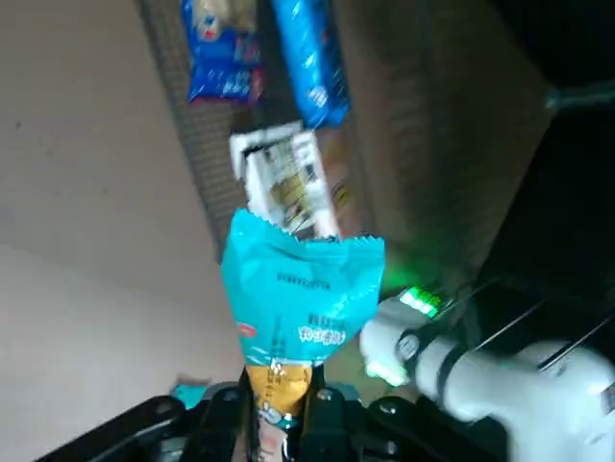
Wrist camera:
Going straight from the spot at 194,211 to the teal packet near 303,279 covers 46.8 centimeters.
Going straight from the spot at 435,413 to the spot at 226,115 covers 75.1 centimeters.
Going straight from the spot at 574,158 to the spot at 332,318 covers 92.5 centimeters.
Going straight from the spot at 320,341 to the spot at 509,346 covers 50.1 centimeters.
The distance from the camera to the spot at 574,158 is 80.7 centimeters.
